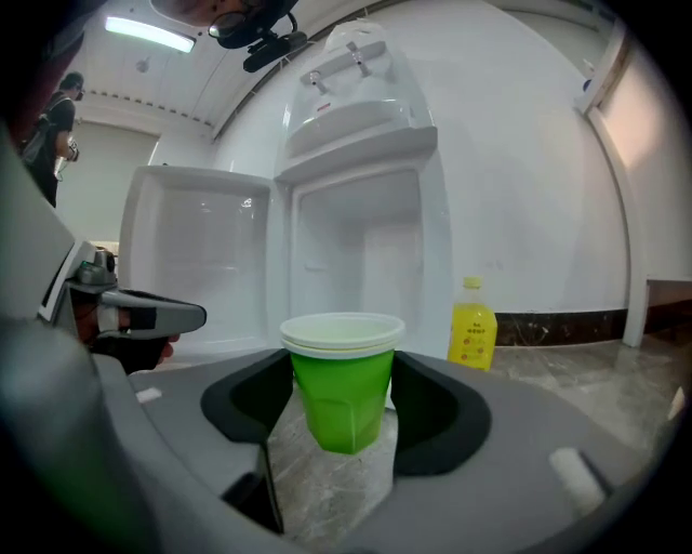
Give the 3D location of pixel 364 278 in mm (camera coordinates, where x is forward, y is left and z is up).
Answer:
(411, -59, -16)

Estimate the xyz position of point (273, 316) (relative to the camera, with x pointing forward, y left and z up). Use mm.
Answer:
(289, 128, -83)

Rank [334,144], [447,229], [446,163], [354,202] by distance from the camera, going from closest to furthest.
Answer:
[447,229] < [334,144] < [354,202] < [446,163]

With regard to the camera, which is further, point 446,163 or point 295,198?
point 446,163

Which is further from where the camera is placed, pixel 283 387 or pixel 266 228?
pixel 266 228

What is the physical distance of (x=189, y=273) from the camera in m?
0.228

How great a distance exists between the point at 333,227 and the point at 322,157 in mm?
182

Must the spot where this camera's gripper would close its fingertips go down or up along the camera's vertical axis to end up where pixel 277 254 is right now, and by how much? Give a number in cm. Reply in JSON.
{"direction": "up", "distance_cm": 8.6}

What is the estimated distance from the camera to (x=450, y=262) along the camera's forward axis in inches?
7.43

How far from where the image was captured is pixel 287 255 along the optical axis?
308mm

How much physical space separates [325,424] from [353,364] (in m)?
0.047

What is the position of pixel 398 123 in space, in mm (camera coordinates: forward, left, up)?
(176, -80, 208)

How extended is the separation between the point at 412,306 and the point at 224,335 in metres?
0.394

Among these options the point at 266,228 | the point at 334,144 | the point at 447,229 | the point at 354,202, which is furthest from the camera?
the point at 354,202

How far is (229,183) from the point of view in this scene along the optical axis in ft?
0.824

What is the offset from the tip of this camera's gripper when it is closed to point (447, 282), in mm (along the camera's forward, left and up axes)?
(84, -144, 39)

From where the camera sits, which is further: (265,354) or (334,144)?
(334,144)

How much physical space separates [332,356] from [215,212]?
0.337 metres

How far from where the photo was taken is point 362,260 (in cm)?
41.5

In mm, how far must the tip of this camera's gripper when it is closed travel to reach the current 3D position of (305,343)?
42

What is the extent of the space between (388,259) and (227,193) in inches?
14.90

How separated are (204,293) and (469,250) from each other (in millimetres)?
642

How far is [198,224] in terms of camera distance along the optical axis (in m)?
0.238

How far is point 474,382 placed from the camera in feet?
0.154

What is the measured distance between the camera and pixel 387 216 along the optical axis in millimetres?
382

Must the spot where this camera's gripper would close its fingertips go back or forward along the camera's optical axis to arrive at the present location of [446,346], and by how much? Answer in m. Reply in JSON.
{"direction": "forward", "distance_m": 0.080}

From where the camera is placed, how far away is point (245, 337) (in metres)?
0.279
